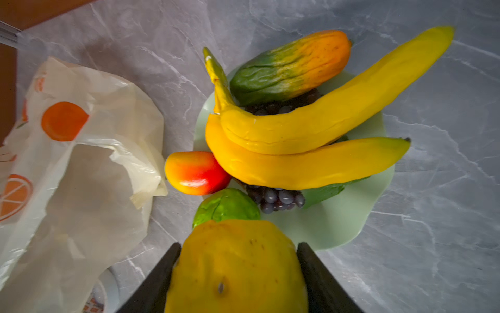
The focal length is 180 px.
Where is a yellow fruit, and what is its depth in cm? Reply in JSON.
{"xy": [237, 272], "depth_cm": 6.5}
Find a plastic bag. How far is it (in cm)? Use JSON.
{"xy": [73, 109], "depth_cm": 26.9}
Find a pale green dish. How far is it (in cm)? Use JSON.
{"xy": [325, 225], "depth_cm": 20.3}
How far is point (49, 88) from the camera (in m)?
0.27
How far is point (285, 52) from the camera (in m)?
0.16
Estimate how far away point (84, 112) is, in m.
0.27
